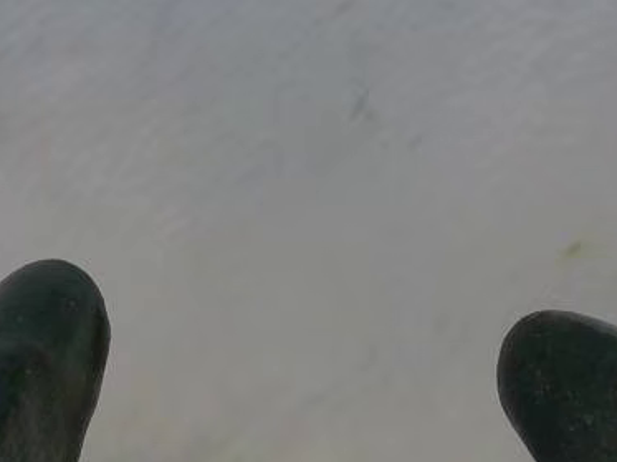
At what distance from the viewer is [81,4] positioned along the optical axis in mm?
208

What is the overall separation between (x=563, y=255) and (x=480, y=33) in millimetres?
126

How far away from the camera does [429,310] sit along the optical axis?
1.057ft

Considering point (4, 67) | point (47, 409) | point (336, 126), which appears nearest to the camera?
point (47, 409)

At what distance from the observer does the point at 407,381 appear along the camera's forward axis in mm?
343

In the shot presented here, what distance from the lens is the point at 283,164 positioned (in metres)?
0.259

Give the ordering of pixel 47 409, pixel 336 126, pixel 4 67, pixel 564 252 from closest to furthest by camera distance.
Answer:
pixel 47 409 < pixel 4 67 < pixel 336 126 < pixel 564 252

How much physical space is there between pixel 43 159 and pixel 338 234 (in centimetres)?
11.9

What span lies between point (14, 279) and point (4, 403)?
0.033 meters

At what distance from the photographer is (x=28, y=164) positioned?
0.227 metres

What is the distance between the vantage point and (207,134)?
243 millimetres

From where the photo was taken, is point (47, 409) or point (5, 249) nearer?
point (47, 409)

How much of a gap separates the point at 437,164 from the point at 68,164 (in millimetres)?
144

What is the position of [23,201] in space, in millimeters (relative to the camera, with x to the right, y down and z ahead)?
(-99, -10, 233)

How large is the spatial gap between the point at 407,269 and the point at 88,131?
0.150 meters

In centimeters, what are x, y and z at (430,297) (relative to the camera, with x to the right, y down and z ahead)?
(5.7, 3.1, 31.8)

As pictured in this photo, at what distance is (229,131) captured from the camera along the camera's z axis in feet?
0.803

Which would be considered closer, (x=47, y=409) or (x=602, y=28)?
(x=47, y=409)

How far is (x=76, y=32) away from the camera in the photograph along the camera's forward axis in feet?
0.696

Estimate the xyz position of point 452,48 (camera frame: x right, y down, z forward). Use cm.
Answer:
(5.3, -6.6, 25.8)

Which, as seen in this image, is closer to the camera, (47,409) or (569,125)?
(47,409)

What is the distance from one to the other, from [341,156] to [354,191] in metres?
0.017

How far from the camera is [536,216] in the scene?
313 millimetres
